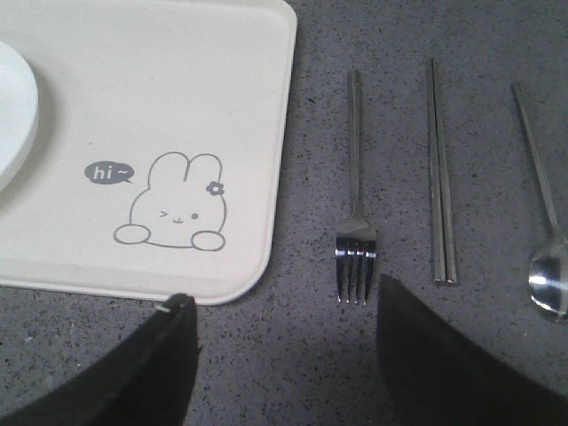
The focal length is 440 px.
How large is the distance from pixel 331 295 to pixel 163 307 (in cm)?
16.3

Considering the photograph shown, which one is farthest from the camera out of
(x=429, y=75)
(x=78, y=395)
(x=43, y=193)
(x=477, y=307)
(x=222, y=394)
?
(x=429, y=75)

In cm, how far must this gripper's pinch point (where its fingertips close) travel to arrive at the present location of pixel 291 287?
14.0

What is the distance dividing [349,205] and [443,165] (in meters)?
0.072

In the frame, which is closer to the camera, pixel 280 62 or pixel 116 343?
pixel 116 343

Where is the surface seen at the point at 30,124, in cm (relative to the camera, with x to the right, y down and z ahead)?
(-17.0, -5.3, 29.9)

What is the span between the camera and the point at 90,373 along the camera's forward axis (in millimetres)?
77

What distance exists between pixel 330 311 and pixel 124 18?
29.1 centimetres

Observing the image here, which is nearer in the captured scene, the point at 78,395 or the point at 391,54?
the point at 78,395

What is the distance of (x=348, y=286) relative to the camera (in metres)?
0.254

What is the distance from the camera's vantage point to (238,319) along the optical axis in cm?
24.5

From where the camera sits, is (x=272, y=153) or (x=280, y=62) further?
(x=280, y=62)

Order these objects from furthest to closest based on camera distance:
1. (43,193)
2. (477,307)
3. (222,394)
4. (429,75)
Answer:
(429,75), (43,193), (477,307), (222,394)

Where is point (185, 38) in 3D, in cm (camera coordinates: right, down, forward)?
(-7.8, -13.2, 35.5)

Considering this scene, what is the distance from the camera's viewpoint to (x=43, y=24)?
360 millimetres

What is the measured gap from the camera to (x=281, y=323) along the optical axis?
0.804 feet

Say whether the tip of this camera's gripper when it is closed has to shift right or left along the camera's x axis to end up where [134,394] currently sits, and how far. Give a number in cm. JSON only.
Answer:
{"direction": "left", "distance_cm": 2.7}

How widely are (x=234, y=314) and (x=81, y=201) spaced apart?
0.123 meters

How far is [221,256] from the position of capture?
0.262m

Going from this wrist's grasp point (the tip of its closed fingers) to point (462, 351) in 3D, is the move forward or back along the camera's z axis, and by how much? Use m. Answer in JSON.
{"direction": "back", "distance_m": 0.035}

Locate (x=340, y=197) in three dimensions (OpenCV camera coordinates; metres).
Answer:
(0.039, -0.003, 0.286)

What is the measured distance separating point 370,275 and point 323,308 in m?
0.034

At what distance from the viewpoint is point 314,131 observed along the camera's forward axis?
0.312m

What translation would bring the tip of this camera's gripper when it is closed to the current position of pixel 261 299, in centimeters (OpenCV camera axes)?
(-1.4, 2.4, 13.5)

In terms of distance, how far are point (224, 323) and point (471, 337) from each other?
137 mm

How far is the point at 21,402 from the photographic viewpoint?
8.82 inches

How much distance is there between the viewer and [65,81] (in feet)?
1.080
